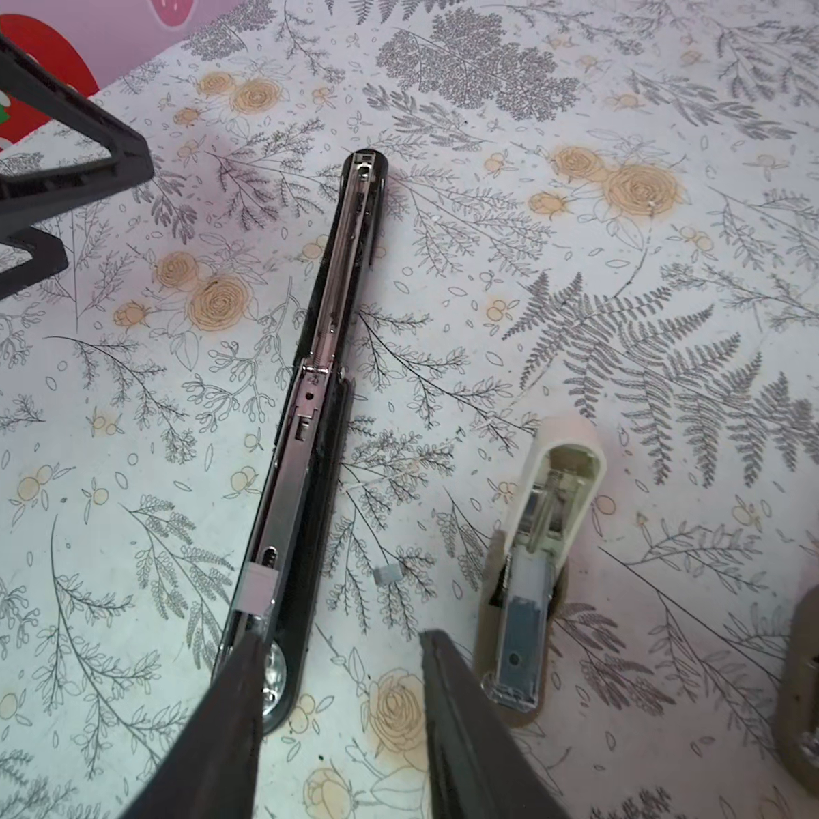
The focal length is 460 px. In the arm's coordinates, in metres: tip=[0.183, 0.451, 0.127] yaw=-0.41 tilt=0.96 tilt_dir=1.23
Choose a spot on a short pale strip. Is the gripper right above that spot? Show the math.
Short pale strip: at (260, 588)
Going straight down, the gripper lands at: (367, 660)
Gap right in the image ≈ -0.040 m
Gap up in the image ≈ 0.024 m
Image right, in the arm's axes = (cos(yaw), sin(yaw)) = (cos(-0.41), sin(-0.41)) = (0.917, -0.399)
Image up, in the arm's axes = (-sin(yaw), cos(yaw)) = (0.399, 0.917)
Move = gap right × image right + gap up × image up = -0.040 × (0.917, -0.399) + 0.024 × (0.399, 0.917) = (-0.027, 0.038) m
Target = tip + move = (0.183, 0.451) + (-0.027, 0.038) = (0.156, 0.489) m
Distance to move = √((-0.027)² + 0.038²) = 0.047 m
Lined up (within 0.02 m)? 0.047 ≥ 0.02, so no
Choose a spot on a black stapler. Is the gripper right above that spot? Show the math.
Black stapler: at (318, 397)
Going straight down, the gripper lands at: (367, 660)
Gap right in the image ≈ -0.018 m
Gap up in the image ≈ 0.104 m
Image right, in the arm's axes = (cos(yaw), sin(yaw)) = (cos(-0.41), sin(-0.41)) = (0.917, -0.399)
Image up, in the arm's axes = (-sin(yaw), cos(yaw)) = (0.399, 0.917)
Move = gap right × image right + gap up × image up = -0.018 × (0.917, -0.399) + 0.104 × (0.399, 0.917) = (0.025, 0.103) m
Target = tip + move = (0.183, 0.451) + (0.025, 0.103) = (0.208, 0.554) m
Distance to move = √(0.025² + 0.103²) = 0.106 m
Lined up (within 0.02 m)? 0.106 ≥ 0.02, so no
